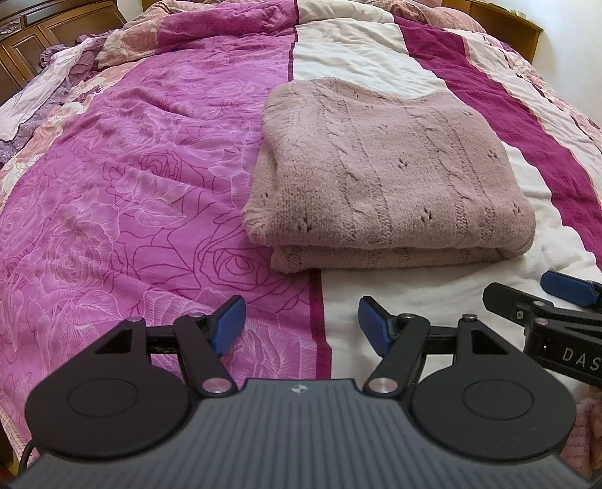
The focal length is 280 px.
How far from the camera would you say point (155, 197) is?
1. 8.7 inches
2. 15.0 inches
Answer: 1.
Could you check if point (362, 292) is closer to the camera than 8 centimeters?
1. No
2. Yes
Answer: 1.
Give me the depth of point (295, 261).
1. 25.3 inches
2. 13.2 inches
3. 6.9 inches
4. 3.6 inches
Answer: 3.
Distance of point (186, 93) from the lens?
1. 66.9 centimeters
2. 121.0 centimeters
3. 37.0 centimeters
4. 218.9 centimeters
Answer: 3.
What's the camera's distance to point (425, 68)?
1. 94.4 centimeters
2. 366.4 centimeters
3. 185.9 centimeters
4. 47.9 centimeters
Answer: 4.
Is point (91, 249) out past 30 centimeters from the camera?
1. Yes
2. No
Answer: 2.
